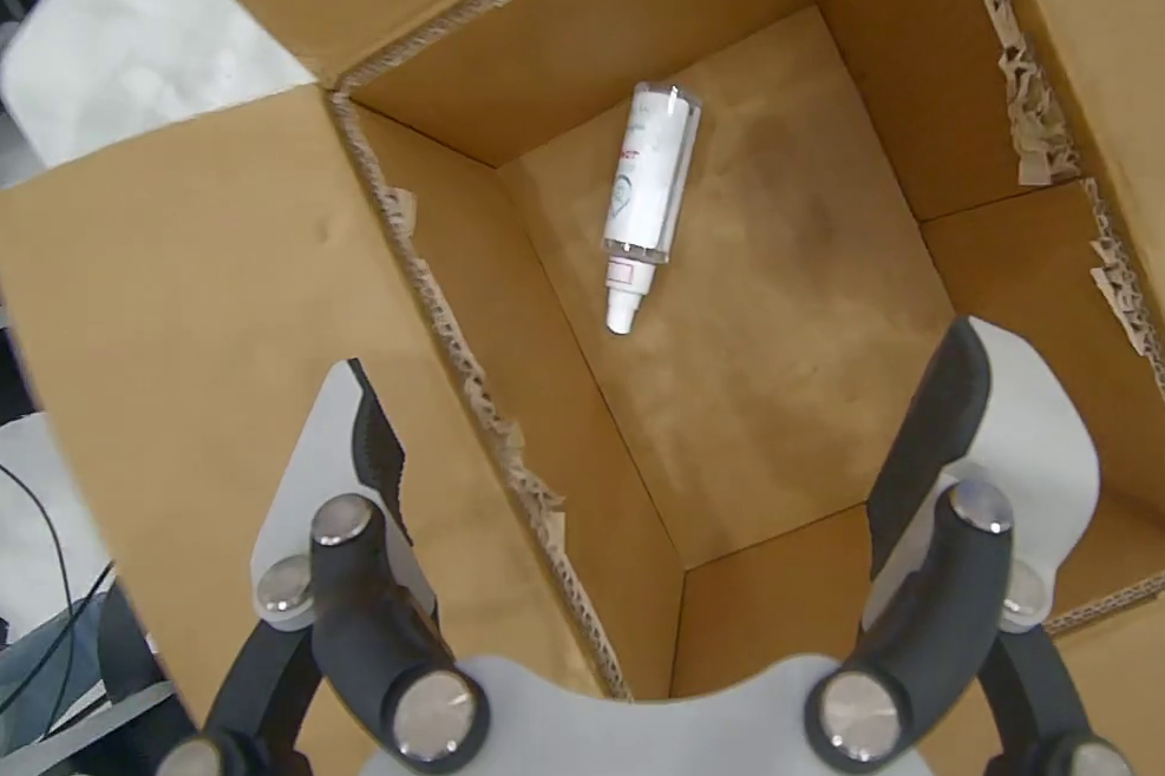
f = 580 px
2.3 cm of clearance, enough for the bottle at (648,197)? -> Nope
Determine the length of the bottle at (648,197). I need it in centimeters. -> About 14.8 cm
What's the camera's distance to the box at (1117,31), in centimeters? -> About 16.4 cm
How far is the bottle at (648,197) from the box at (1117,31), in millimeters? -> About 219 mm
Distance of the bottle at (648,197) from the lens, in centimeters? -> About 32.2 cm
